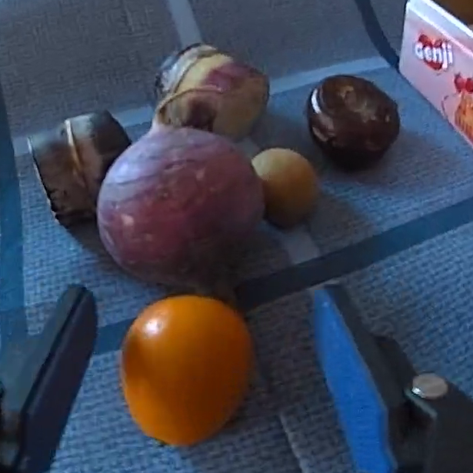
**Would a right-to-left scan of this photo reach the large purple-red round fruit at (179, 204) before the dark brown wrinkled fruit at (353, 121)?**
No.

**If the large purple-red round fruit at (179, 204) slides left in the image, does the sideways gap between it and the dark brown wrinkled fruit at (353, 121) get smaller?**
No.

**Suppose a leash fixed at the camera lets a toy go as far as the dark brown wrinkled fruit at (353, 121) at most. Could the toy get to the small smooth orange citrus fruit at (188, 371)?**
Yes.

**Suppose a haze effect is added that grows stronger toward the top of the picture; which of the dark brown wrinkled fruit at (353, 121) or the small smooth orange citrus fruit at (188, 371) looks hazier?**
The dark brown wrinkled fruit.

